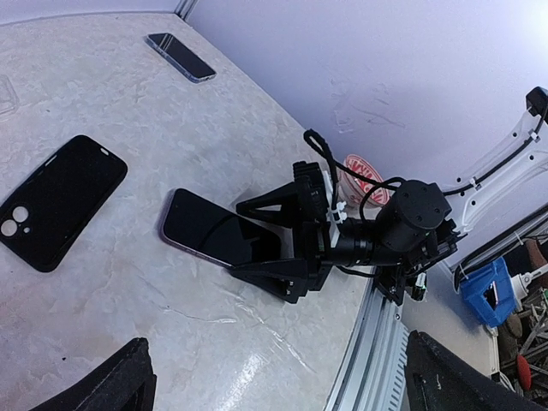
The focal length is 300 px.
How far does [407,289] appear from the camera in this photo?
1.668 feet

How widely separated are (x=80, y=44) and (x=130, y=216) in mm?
327

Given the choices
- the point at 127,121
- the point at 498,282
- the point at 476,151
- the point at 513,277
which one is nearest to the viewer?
the point at 127,121

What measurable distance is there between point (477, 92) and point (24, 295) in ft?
2.56

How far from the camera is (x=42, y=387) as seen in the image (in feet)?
0.48

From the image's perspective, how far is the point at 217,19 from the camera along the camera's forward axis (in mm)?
672

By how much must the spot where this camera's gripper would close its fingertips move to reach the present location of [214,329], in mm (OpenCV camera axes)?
(-59, 66, 173)

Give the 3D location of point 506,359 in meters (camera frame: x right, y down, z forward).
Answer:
(2.424, 1.602, 2.223)

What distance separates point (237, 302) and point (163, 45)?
476mm

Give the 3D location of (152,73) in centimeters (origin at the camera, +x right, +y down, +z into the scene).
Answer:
(-20.0, -21.8, 43.7)

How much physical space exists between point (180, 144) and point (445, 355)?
380mm

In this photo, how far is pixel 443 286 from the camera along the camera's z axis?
0.63 m

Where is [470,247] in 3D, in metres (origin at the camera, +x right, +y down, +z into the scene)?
(0.507, 0.106, 0.668)

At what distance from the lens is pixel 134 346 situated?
0.08m

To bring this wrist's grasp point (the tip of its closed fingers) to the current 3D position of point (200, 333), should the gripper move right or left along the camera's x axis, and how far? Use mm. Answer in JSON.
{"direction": "left", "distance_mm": 70}

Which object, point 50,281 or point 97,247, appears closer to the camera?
point 50,281

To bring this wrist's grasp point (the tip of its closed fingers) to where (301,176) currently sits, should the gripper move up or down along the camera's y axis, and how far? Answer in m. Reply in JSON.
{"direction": "up", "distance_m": 0.076}

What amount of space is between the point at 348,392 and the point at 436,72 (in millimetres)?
609

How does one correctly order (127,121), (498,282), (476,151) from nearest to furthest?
(127,121), (476,151), (498,282)

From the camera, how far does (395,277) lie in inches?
19.06

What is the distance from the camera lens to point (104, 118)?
325 millimetres

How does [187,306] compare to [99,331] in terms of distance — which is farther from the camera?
[187,306]

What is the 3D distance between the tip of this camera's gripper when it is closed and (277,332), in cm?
22.9

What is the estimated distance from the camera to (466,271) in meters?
0.68

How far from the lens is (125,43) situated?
0.44 meters

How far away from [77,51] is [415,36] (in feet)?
2.07

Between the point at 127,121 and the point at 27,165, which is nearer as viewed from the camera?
the point at 27,165
